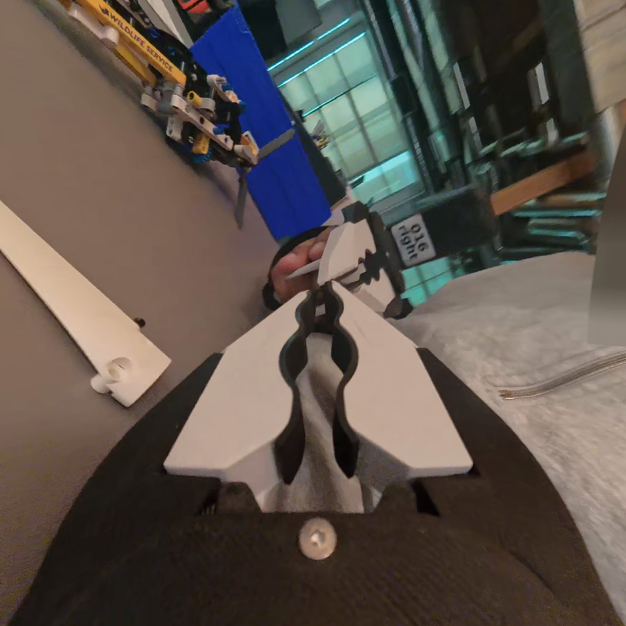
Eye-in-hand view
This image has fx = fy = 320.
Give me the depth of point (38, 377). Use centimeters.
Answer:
10.0
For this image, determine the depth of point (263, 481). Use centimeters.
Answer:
6.9
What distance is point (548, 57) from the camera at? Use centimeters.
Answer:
233.3
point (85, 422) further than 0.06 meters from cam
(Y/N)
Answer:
Y
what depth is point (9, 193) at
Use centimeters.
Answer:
12.1
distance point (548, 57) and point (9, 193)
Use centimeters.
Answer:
342.4
